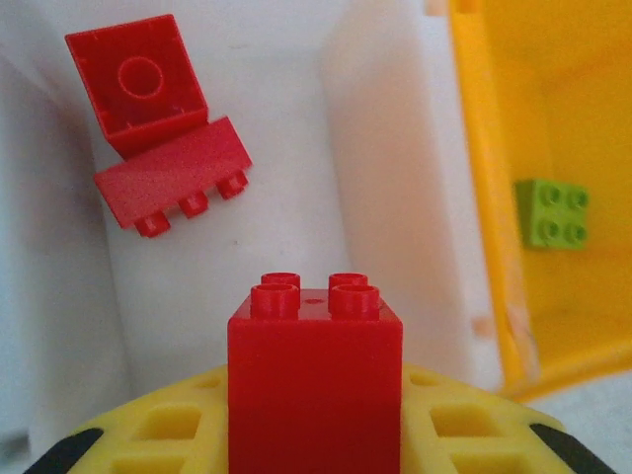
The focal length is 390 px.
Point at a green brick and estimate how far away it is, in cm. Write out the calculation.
Pixel: (553, 213)
Edge pixels: (552, 181), (552, 248)
Size in pixels = 248 - 181 = 67 px
Actual size: about 3.2 cm
Distance = focal length * actual size / size in pixels = 390 * 3.2 / 67 = 18.6 cm
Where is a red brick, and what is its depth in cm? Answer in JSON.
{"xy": [314, 380], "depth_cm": 6.5}
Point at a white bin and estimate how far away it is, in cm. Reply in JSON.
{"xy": [371, 128], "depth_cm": 13.2}
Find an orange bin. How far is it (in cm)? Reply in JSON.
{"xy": [495, 197], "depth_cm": 10.2}
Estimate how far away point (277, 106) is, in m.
0.165
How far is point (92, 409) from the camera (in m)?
0.115
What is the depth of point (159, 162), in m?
0.124
